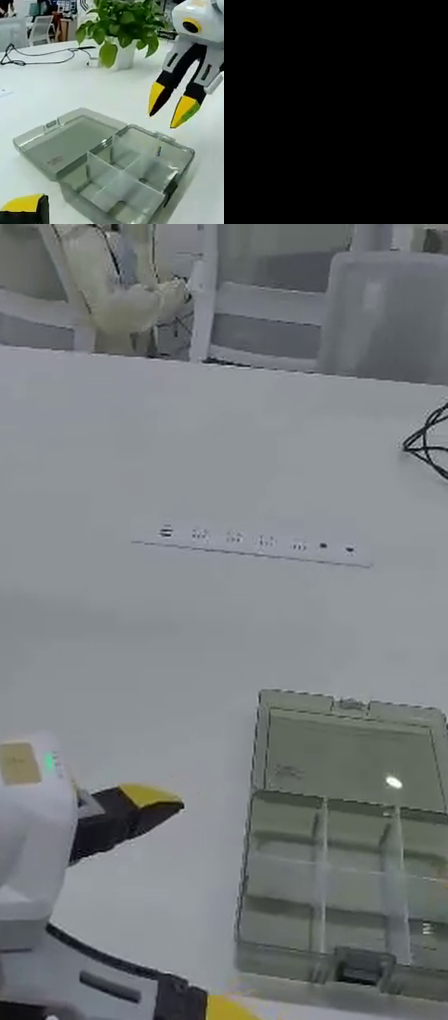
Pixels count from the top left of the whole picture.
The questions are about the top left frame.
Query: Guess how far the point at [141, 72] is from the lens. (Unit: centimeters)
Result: 75.1 cm
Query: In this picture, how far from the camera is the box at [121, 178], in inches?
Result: 8.6 in
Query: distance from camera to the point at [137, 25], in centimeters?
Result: 64.7 cm
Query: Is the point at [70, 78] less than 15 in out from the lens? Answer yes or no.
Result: No
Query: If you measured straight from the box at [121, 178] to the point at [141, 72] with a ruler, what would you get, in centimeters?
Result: 58.9 cm
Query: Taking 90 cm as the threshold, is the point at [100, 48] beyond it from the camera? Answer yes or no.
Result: No
